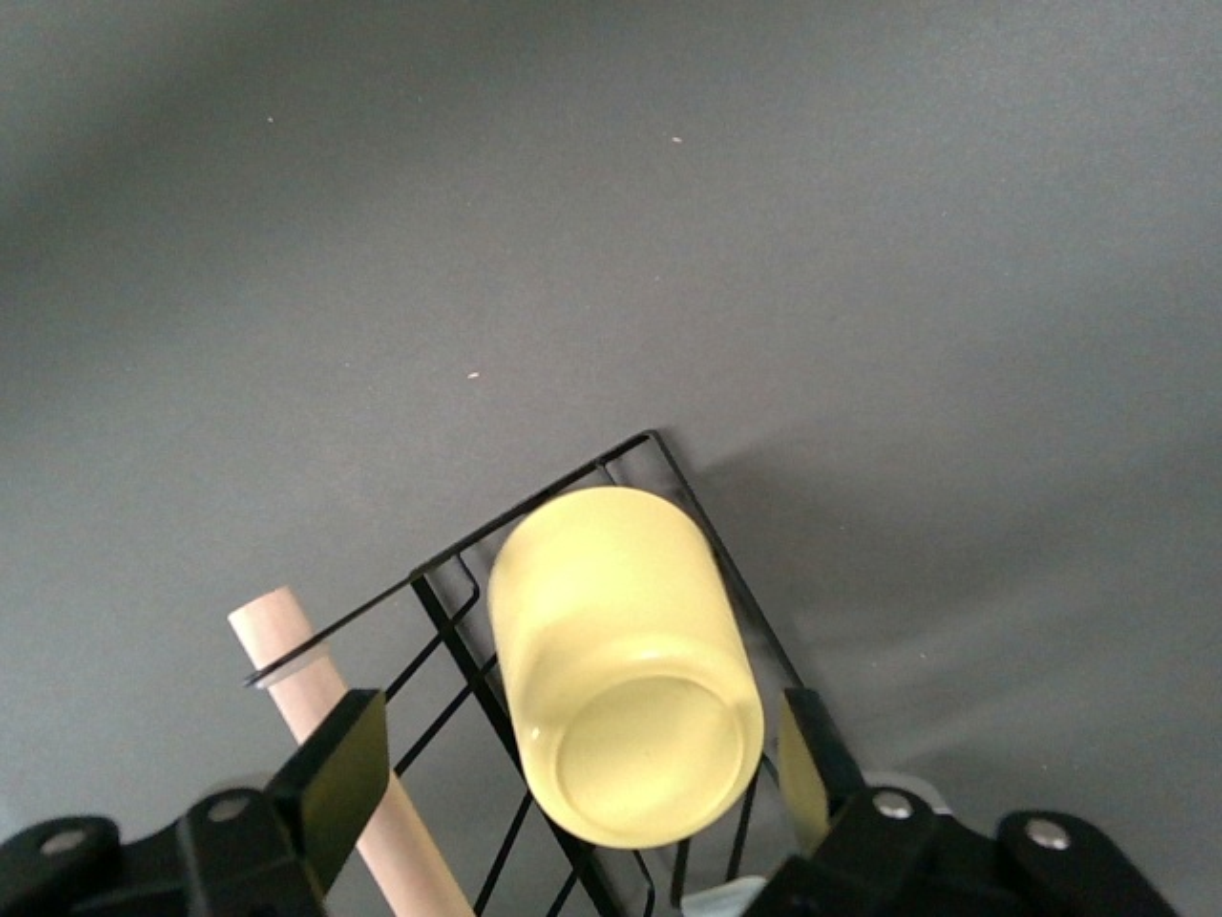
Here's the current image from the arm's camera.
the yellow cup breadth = 2.4 inches
